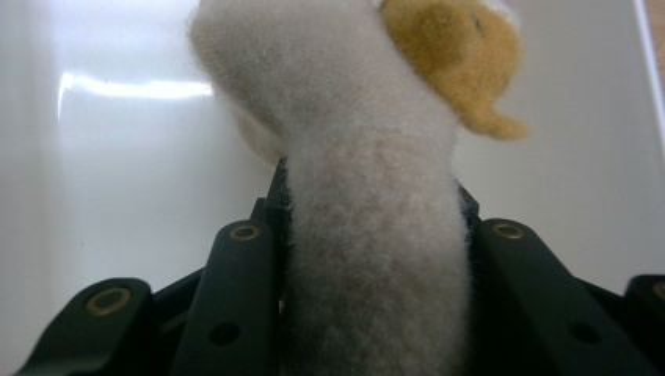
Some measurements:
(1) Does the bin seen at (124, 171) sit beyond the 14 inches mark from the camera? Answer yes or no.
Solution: No.
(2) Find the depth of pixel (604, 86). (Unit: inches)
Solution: 9.9 inches.
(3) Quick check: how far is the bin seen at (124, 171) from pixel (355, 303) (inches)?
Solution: 4.8 inches.
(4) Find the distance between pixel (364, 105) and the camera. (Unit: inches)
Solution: 3.0 inches.
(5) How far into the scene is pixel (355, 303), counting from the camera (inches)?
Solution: 2.5 inches.
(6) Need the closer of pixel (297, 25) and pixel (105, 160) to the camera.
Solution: Pixel (297, 25).
